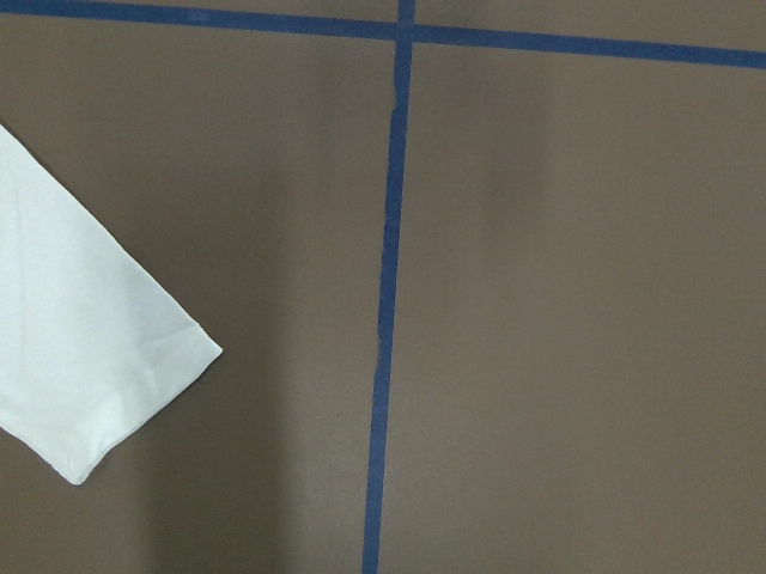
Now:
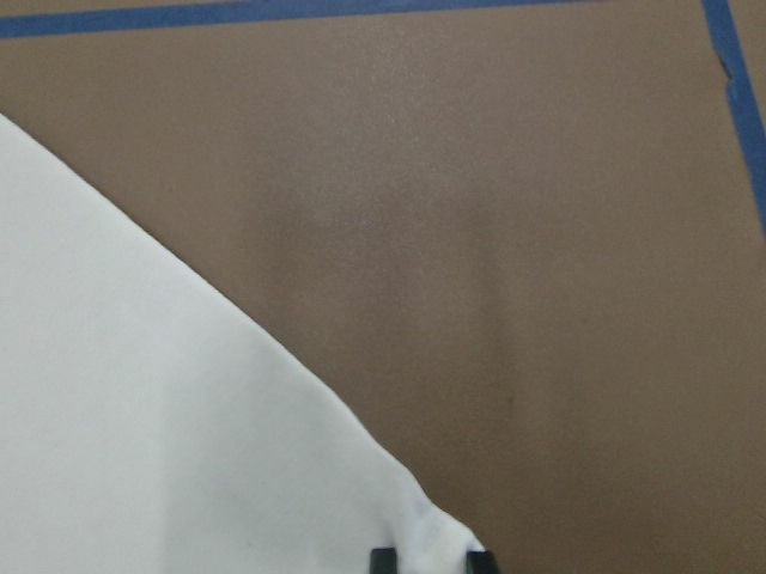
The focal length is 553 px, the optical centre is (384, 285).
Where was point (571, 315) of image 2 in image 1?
[275, 237]
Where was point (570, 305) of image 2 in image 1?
[275, 232]
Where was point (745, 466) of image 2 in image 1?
[343, 320]
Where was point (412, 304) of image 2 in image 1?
[191, 221]
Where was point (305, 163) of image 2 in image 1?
[136, 128]
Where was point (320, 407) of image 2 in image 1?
[139, 270]
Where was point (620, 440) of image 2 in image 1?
[286, 301]
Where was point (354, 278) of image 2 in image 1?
[161, 203]
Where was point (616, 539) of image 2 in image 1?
[275, 345]
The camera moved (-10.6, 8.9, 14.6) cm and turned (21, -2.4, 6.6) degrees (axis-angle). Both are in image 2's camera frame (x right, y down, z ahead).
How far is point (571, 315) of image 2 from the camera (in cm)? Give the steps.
Match in image 1: (275, 237)
Lens distortion: small
Without the rotation = (275, 237) rotated by (-21, 2.4, -6.6) degrees = (302, 455)
Shift in x = 302 - 571 = -269 px
Pixels from centre = 302 - 384 = -82 px
Depth = (focal length × move right - pixels from centre × move ahead) / shift = (553 × (-10.6) - (-82) × 14.6) / (-269) = (-5861.8 - (-1197.2)) / (-269) = -4664.6 / (-269) = 17.3 cm
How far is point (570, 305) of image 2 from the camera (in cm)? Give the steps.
Match in image 1: (275, 232)
Lens distortion: small
Without the rotation = (275, 232) rotated by (-21, 2.4, -6.6) degrees = (302, 450)
Shift in x = 302 - 570 = -268 px
Pixels from centre = 302 - 384 = -82 px
Depth = (focal length × move right - pixels from centre × move ahead) / shift = (553 × (-10.6) - (-82) × 14.6) / (-268) = (-5861.8 - (-1197.2)) / (-268) = -4664.6 / (-268) = 17.4 cm
